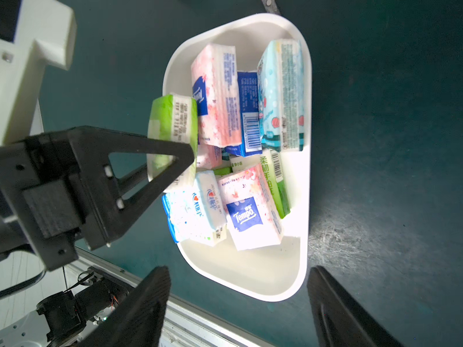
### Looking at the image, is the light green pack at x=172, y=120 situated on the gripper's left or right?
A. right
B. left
B.

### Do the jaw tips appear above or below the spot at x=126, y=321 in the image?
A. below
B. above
B.

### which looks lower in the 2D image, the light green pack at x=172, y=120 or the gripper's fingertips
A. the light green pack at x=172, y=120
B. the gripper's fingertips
B.

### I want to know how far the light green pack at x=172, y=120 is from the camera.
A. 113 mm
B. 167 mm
B.

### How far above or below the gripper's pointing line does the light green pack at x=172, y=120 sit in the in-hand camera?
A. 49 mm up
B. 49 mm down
A.

